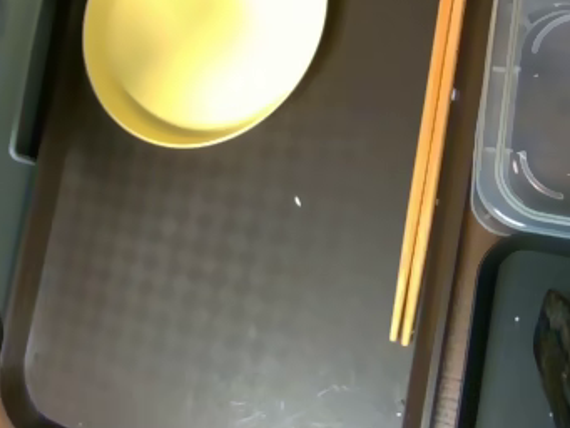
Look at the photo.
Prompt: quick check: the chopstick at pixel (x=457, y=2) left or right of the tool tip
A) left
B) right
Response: B) right

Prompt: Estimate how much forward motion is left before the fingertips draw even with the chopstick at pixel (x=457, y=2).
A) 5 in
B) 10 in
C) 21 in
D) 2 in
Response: B) 10 in

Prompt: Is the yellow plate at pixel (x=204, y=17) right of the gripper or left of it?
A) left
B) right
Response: A) left

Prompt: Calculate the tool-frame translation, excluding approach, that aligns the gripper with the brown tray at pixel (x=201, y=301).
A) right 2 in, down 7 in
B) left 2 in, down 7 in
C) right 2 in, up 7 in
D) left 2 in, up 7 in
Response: B) left 2 in, down 7 in

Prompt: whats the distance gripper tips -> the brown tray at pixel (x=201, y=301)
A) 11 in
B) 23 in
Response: A) 11 in

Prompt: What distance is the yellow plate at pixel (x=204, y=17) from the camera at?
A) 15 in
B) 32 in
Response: A) 15 in

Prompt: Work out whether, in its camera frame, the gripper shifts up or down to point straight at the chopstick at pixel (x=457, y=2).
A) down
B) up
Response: B) up

